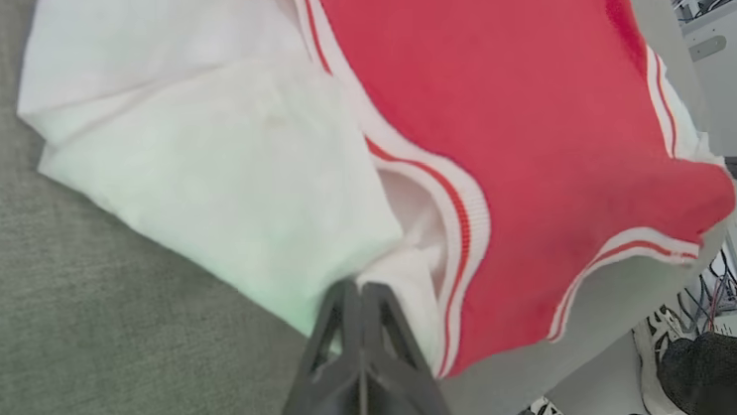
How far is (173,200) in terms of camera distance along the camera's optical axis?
0.126 metres

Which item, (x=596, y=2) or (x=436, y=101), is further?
(x=596, y=2)

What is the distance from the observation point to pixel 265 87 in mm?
138

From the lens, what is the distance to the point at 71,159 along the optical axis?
12.7cm

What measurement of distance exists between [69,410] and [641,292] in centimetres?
35.6

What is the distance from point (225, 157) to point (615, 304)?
29.2 centimetres

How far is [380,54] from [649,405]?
3.130 feet

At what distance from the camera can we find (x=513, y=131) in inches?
9.30

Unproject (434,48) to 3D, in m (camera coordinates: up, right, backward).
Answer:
(0.070, 0.029, -0.217)

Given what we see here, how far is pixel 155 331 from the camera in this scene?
0.467ft

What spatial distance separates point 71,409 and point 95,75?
0.294 ft

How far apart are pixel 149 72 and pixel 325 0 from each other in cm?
7.4

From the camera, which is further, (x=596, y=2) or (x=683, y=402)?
(x=683, y=402)

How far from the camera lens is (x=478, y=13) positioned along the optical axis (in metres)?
0.246

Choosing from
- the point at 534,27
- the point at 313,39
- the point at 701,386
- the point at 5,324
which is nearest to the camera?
the point at 5,324

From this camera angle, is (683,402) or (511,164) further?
(683,402)

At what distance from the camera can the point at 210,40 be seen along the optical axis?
14.7 cm

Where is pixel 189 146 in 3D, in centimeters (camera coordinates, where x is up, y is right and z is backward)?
(1.6, -4.7, -12.8)

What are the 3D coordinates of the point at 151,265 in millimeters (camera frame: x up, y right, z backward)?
(-17, -65, -144)

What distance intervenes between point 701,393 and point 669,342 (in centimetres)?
11.7

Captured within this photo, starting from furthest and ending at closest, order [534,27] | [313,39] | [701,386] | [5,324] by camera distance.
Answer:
1. [701,386]
2. [534,27]
3. [313,39]
4. [5,324]

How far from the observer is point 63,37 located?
131 mm

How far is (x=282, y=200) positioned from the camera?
130 mm
